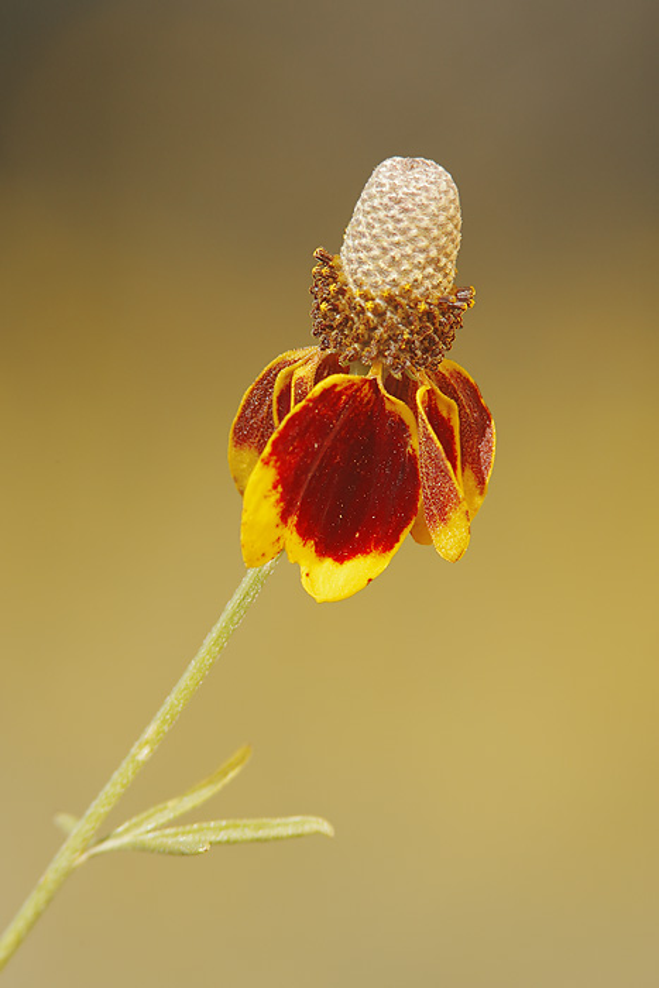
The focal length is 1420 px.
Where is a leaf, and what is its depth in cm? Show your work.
Position in the image: (212, 836)
Edges: (85, 856), (328, 824)
Size in pixels = √((328 - 85)² + (856 - 824)²) = 245 px
Physical size ≈ 2.0 cm
Depth = focal length × physical size / size in pixels = 1420 × 2.0 / 245 = 11.6 cm
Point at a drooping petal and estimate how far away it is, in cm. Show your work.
Position in the image: (336, 487)
Edges: (302, 583), (376, 377)
Size in pixels = √((376 - 302)² + (583 - 377)²) = 219 px
Physical size ≈ 1.7 cm
Depth = focal length × physical size / size in pixels = 1420 × 1.7 / 219 = 11.0 cm
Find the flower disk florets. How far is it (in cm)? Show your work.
Position in the image: (394, 271)
Edges: (374, 362), (422, 158)
Size in pixels = √((422 - 374)² + (362 - 158)²) = 210 px
Physical size ≈ 1.7 cm
Depth = focal length × physical size / size in pixels = 1420 × 1.7 / 210 = 11.5 cm
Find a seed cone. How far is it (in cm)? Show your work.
Position in the image: (404, 230)
Edges: (385, 292), (425, 158)
Size in pixels = √((425 - 385)² + (292 - 158)²) = 140 px
Physical size ≈ 1.1 cm
Depth = focal length × physical size / size in pixels = 1420 × 1.1 / 140 = 11.2 cm
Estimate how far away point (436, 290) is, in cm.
11.6
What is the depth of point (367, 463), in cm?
11.4
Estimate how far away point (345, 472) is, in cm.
11.4
